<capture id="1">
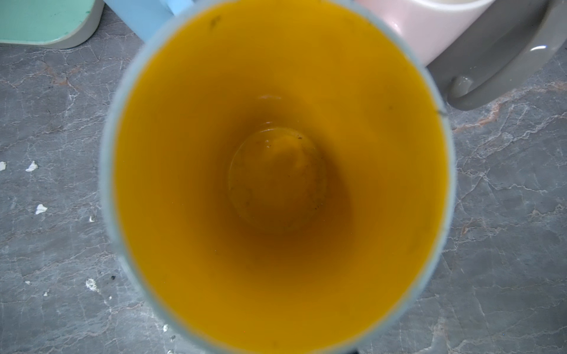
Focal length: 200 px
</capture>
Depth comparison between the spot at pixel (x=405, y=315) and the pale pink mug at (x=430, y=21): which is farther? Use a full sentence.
From the camera's viewpoint, the farther of the spot at pixel (x=405, y=315) and the pale pink mug at (x=430, y=21) is the spot at pixel (x=405, y=315).
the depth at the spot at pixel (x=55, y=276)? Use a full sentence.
The spot at pixel (x=55, y=276) sits 17.7 cm from the camera.
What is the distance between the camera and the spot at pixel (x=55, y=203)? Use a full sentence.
The z-distance from the camera to the spot at pixel (x=55, y=203) is 18.7 cm.
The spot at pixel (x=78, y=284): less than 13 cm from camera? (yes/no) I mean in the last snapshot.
No
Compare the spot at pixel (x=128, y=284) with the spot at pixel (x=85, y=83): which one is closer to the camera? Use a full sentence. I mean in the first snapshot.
For the spot at pixel (x=128, y=284) versus the spot at pixel (x=85, y=83), closer to the camera is the spot at pixel (x=128, y=284).
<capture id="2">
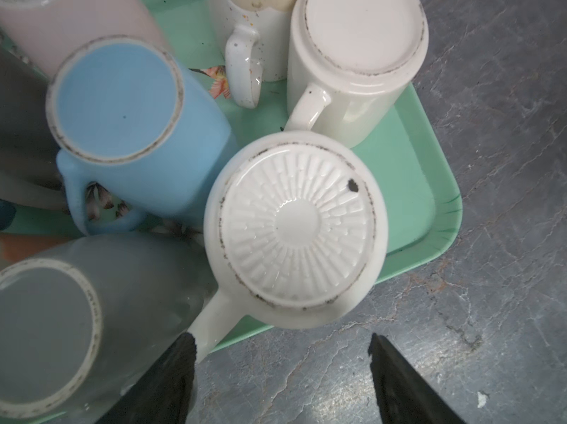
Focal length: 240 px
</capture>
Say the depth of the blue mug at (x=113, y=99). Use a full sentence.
The depth of the blue mug at (x=113, y=99) is 9.9 cm.
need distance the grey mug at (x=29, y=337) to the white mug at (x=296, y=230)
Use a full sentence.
The direct distance between the grey mug at (x=29, y=337) and the white mug at (x=296, y=230) works out to 10.7 cm.
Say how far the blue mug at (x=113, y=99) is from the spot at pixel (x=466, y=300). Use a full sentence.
Between the blue mug at (x=113, y=99) and the spot at pixel (x=466, y=300), the distance is 26.7 cm.
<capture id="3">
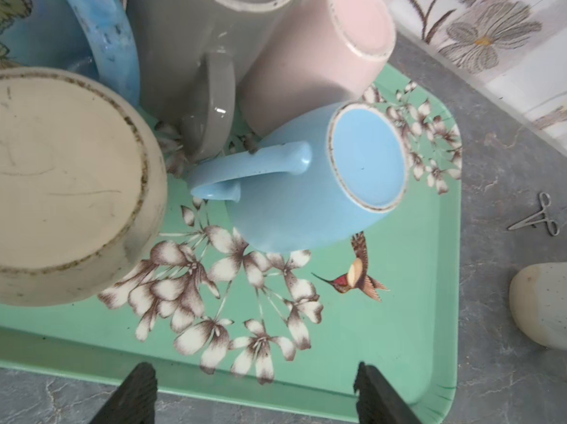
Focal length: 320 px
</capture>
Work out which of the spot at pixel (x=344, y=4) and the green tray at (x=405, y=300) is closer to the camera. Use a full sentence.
The spot at pixel (x=344, y=4) and the green tray at (x=405, y=300) differ in depth, and the closer of them is the spot at pixel (x=344, y=4).
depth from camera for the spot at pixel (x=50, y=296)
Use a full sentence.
The spot at pixel (x=50, y=296) sits 10.4 cm from the camera.
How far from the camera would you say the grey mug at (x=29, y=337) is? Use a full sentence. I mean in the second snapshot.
The camera sees the grey mug at (x=29, y=337) at a depth of 8.7 cm.
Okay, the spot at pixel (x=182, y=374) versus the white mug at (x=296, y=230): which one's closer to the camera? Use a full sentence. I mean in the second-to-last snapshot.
In the depth comparison of the spot at pixel (x=182, y=374) and the white mug at (x=296, y=230), the closer one is the spot at pixel (x=182, y=374).
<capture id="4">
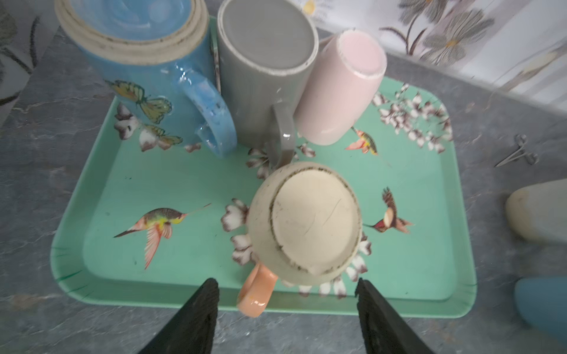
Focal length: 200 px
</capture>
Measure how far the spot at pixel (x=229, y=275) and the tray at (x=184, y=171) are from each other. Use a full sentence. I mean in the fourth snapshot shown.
The spot at pixel (x=229, y=275) and the tray at (x=184, y=171) sit about 11.1 cm from each other.
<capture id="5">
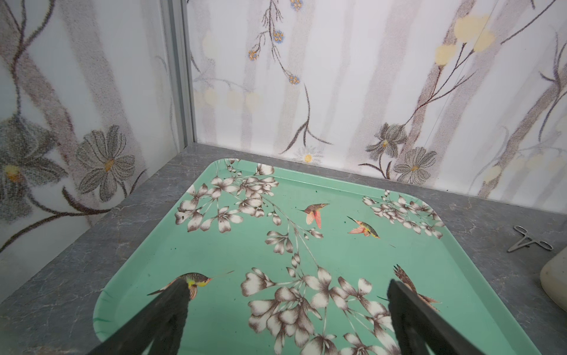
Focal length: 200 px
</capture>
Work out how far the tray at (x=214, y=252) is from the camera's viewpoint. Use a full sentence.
The depth at the tray at (x=214, y=252) is 25.2 cm.
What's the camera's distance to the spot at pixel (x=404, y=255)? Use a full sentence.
The distance between the lens and the spot at pixel (x=404, y=255) is 30.0 cm.
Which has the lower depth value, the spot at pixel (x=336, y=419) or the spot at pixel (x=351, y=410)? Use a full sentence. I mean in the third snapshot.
The nearer to the camera, of the spot at pixel (x=336, y=419) and the spot at pixel (x=351, y=410), is the spot at pixel (x=351, y=410).
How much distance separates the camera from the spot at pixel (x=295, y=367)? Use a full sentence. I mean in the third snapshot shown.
The camera sees the spot at pixel (x=295, y=367) at a depth of 24.3 cm.
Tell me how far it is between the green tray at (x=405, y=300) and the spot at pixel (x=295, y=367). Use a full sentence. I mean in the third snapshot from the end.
The straight-line distance between the green tray at (x=405, y=300) and the spot at pixel (x=295, y=367) is 12.8 cm.
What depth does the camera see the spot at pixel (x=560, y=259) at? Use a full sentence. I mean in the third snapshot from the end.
The spot at pixel (x=560, y=259) is at a depth of 48.5 cm.
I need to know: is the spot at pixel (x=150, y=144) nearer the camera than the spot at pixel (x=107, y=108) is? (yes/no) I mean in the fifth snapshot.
No
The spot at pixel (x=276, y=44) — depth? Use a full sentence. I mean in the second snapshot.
Looking through the camera, the spot at pixel (x=276, y=44) is about 17.7 cm away.
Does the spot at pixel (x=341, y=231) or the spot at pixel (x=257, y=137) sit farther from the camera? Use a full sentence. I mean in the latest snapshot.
Checking the spot at pixel (x=341, y=231) against the spot at pixel (x=257, y=137), the farther from the camera turns out to be the spot at pixel (x=257, y=137).
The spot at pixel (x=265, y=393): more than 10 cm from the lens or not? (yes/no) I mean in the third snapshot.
Yes
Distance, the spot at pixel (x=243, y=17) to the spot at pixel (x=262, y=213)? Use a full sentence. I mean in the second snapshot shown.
A straight line from the spot at pixel (x=243, y=17) to the spot at pixel (x=262, y=213) would be 13.2 cm long.
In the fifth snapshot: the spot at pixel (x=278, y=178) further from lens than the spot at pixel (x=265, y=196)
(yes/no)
Yes
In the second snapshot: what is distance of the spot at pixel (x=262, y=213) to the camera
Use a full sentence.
The range from the camera to the spot at pixel (x=262, y=213) is 10.9 cm.
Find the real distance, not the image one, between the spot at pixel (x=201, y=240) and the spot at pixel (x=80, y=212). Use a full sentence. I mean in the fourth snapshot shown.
Going straight from the spot at pixel (x=201, y=240) to the spot at pixel (x=80, y=212) covers 10.2 cm.
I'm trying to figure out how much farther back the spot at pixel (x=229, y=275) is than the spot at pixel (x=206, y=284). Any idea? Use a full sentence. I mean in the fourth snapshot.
The front-to-back separation from the spot at pixel (x=206, y=284) back to the spot at pixel (x=229, y=275) is 11.0 cm.
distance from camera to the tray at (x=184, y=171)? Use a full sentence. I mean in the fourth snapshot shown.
The camera is separated from the tray at (x=184, y=171) by 20.9 cm.
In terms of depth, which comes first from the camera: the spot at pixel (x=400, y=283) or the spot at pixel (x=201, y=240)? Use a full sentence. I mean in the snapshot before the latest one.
From the camera's viewpoint, the closer of the spot at pixel (x=400, y=283) and the spot at pixel (x=201, y=240) is the spot at pixel (x=201, y=240).
